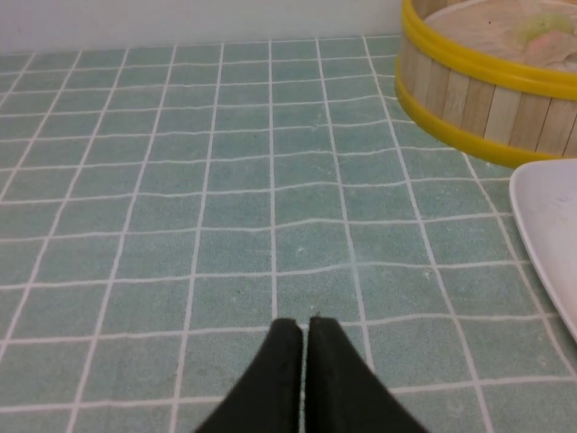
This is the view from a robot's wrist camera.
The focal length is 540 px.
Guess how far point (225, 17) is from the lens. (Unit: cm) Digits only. 54.9
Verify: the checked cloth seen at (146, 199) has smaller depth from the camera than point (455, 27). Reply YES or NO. YES
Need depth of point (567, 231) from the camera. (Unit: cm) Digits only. 32.4
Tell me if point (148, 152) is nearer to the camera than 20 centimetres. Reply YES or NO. NO
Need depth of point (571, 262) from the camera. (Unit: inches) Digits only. 12.1
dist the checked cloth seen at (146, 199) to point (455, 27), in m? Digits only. 0.323
